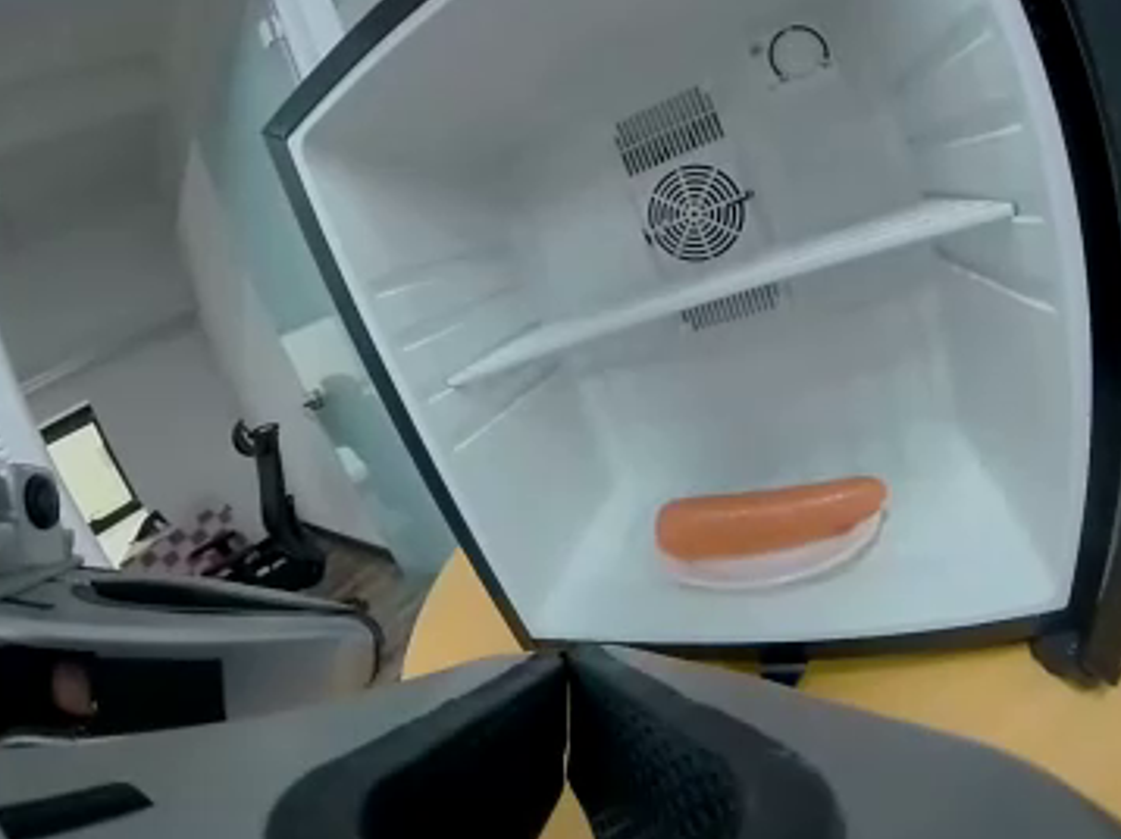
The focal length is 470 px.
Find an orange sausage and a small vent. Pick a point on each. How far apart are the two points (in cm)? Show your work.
Orange sausage: at (762, 521), depth: about 33.3 cm
Small vent: at (681, 123), depth: about 35.7 cm
Difference in the image plane: about 32.8 cm
Depth difference = 35.7 - 33.3 = 2.4 cm
Total distance = sqrt(difference in the image plane^2 + depth difference^2) = sqrt(32.8^2 + 2.4^2) = 32.9 cm
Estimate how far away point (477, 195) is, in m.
0.413
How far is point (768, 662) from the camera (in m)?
0.292
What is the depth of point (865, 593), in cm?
26.9
